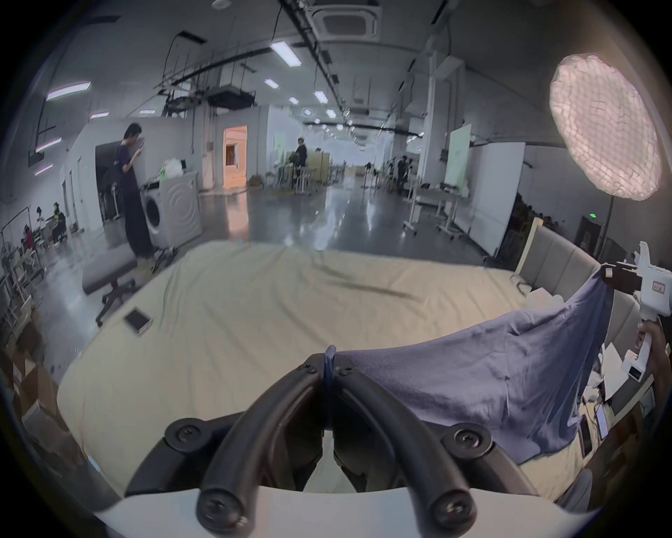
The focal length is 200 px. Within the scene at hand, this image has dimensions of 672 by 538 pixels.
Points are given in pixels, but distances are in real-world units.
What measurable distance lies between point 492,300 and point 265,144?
280.98 inches

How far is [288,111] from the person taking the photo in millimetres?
5740

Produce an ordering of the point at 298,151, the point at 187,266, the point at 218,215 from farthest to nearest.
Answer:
the point at 298,151
the point at 218,215
the point at 187,266

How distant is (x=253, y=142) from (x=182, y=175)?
202.51 inches

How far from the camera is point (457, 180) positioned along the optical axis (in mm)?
3162

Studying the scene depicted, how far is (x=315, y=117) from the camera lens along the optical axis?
5.854 m

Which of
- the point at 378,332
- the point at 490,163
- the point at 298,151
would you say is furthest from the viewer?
the point at 298,151

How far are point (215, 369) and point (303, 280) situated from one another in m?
0.441

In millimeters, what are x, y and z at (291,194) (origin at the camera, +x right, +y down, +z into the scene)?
(-1222, -2059, 5071)

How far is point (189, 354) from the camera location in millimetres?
392

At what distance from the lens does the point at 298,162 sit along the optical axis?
214.93 inches

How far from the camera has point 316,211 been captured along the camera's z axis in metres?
3.644

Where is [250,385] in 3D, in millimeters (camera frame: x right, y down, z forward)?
(-187, 252, 360)

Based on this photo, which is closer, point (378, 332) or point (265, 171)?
point (378, 332)

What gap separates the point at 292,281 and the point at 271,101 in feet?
25.033

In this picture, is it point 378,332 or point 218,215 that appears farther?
point 218,215

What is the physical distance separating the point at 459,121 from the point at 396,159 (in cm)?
253.1

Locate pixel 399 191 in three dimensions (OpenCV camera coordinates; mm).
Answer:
(2133, -2667, 6175)

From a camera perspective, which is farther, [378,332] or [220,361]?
[378,332]

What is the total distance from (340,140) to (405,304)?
695.5 centimetres

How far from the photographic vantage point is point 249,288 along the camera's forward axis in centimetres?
66.5

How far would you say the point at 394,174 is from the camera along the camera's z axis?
599.8 cm

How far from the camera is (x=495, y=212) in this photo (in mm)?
2316
